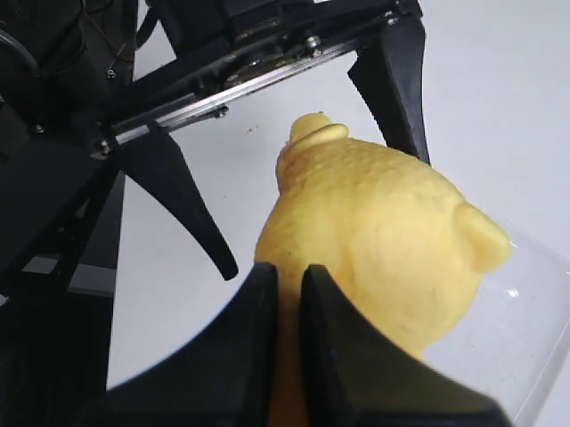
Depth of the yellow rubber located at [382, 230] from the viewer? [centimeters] 13.4 cm.
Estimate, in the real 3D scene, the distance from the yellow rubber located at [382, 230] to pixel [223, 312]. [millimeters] 63 mm.
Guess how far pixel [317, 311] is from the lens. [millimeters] 89 mm.
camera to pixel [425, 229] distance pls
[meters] 0.137 m.
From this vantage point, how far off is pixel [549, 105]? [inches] 21.4 in.
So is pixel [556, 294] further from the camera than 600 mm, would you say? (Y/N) N.
